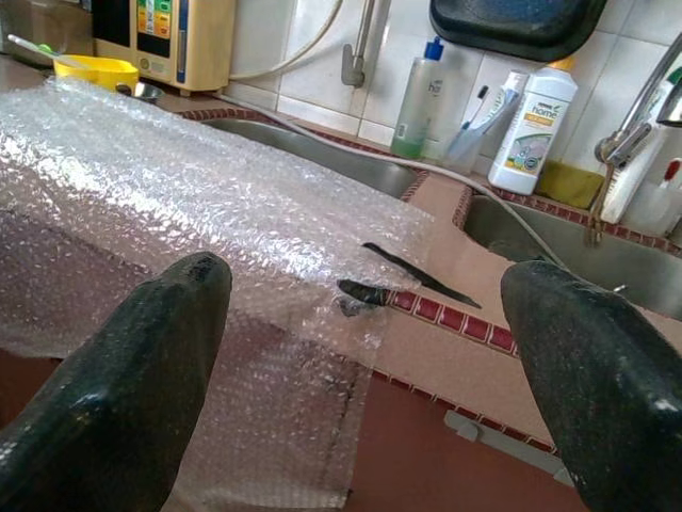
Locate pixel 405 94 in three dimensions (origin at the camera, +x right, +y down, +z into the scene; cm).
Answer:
(11.6, -28.0, 77.9)

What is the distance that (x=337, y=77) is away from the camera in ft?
2.817

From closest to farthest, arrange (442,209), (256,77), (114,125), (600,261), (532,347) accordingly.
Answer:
(532,347) < (114,125) < (442,209) < (600,261) < (256,77)

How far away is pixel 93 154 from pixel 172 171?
0.081 meters

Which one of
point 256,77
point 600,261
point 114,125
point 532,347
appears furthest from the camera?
point 256,77

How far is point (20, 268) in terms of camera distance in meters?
0.468

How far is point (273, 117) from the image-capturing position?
847 millimetres

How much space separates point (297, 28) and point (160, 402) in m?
0.916

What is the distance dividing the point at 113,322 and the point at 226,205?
1.030 feet

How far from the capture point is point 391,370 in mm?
357

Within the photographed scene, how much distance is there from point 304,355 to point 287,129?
0.583m

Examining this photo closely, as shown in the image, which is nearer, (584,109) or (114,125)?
(114,125)

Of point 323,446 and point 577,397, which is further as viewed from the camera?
point 323,446

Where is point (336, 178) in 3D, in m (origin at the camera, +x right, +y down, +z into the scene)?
(-0.006, -0.076, 0.463)

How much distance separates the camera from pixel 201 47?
31.04 inches

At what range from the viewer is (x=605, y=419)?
2.58 inches

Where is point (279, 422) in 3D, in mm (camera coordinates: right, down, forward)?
(-59, 164, 406)

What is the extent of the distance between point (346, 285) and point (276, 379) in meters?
0.125

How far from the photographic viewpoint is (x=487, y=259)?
1.440 feet

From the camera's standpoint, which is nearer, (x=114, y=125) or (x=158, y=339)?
(x=158, y=339)

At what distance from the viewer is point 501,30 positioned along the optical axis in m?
0.675

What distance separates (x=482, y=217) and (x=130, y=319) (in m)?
0.719

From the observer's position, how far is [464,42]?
2.414 ft
